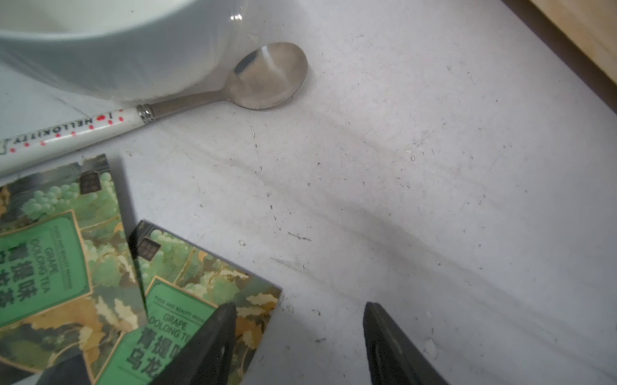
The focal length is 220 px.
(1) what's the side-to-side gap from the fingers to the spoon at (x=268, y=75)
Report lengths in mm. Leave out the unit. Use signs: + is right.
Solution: -20
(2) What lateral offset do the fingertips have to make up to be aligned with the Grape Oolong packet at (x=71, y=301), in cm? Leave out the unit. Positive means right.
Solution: -10.1
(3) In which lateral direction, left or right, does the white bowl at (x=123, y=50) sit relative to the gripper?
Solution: left
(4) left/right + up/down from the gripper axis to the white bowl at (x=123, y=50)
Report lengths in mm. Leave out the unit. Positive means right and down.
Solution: (-57, -95)
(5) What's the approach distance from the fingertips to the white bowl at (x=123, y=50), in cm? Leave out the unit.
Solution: 1.7
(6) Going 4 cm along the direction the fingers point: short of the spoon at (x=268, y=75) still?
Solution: Yes
